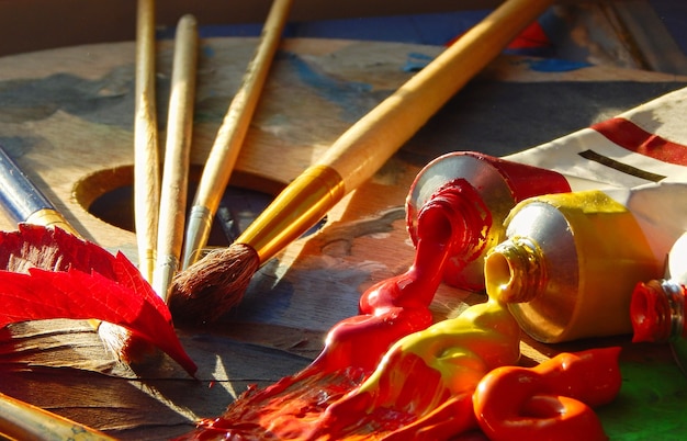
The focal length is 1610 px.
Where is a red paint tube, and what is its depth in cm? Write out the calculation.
Location: (474, 204)
Endpoints: (415, 241), (525, 165)
Size in pixels = sqrt((525 - 415)^2 + (241 - 165)^2) = 134 px
True size ≈ 4.0 cm
Depth = focal length * true size / size in pixels = 1610 * 4.0 / 134 = 48.1 cm
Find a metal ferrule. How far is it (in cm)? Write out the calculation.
Location: (294, 211)
Endpoints: (252, 248), (337, 172)
Size in pixels = sqrt((337 - 252)^2 + (248 - 172)^2) = 114 px
True size ≈ 3.5 cm
Depth = focal length * true size / size in pixels = 1610 * 3.5 / 114 = 49.4 cm
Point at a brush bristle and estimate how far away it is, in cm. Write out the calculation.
Location: (212, 284)
Endpoints: (172, 315), (255, 251)
Size in pixels = sqrt((255 - 172)^2 + (315 - 251)^2) = 105 px
True size ≈ 3.0 cm
Depth = focal length * true size / size in pixels = 1610 * 3.0 / 105 = 46.0 cm
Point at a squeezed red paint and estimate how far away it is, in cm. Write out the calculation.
Location: (351, 349)
Endpoints: (180, 439), (463, 233)
Size in pixels = sqrt((463 - 180)^2 + (439 - 233)^2) = 350 px
True size ≈ 9.6 cm
Depth = focal length * true size / size in pixels = 1610 * 9.6 / 350 = 44.2 cm
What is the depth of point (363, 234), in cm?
52.1
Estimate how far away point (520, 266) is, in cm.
44.2
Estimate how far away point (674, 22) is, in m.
0.729
